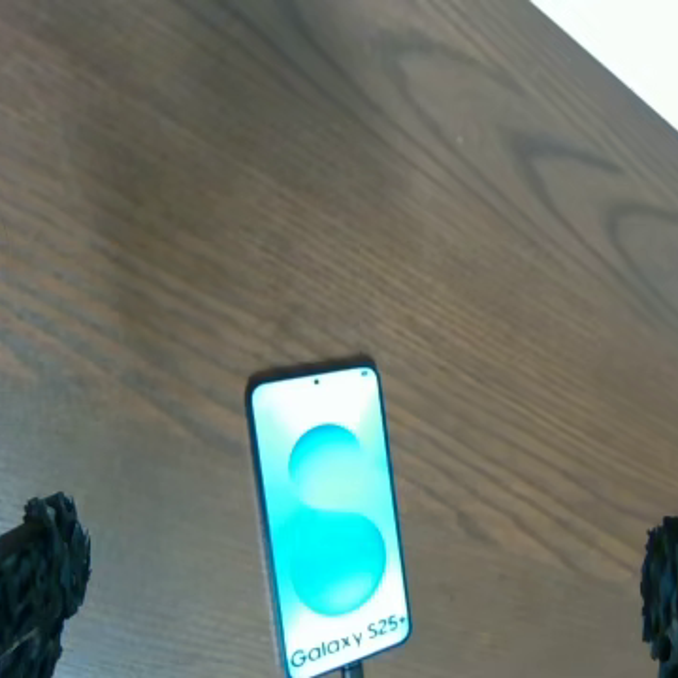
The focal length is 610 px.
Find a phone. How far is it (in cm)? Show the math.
Position in the image: (315, 403)
Edges: (261, 526), (396, 508)
Size in pixels = √((396 − 261)² + (526 − 508)²) = 136 px
True size ≈ 7.6 cm
Depth = focal length × true size ÷ size in pixels = 610 × 7.6 ÷ 136 = 34.1 cm
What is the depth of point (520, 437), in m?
0.397
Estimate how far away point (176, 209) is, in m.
0.302
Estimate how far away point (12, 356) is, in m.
0.267
